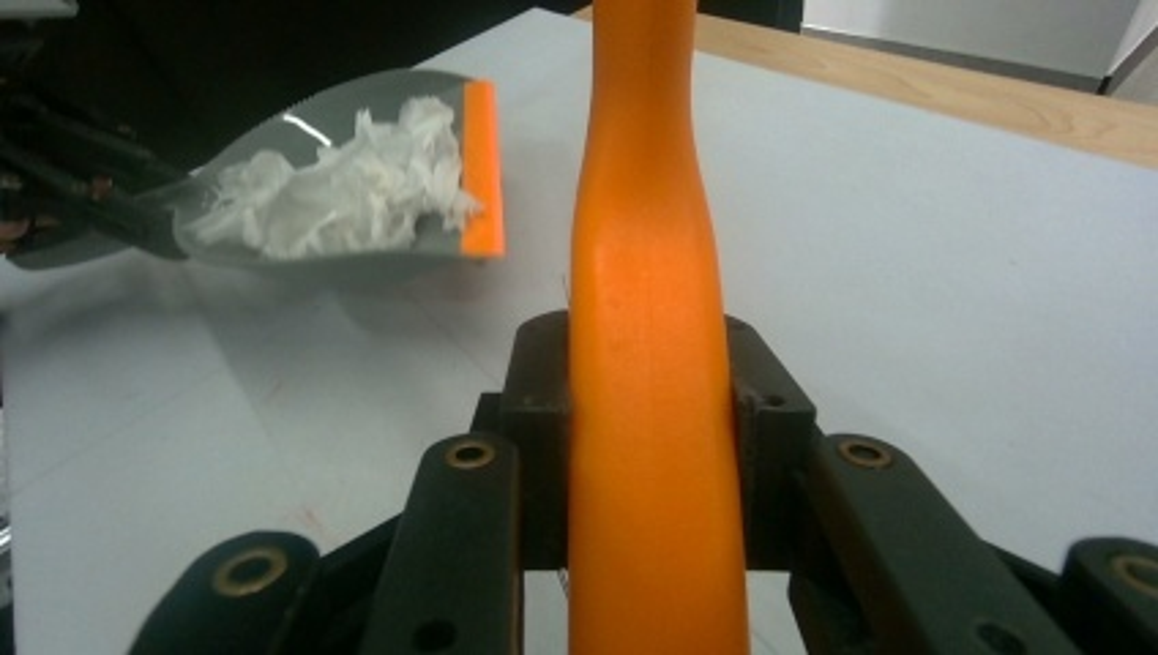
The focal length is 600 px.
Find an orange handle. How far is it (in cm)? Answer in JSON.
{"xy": [656, 533], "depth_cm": 7.2}
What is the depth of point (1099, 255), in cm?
25.8
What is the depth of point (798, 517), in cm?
7.6
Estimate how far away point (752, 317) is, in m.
0.268
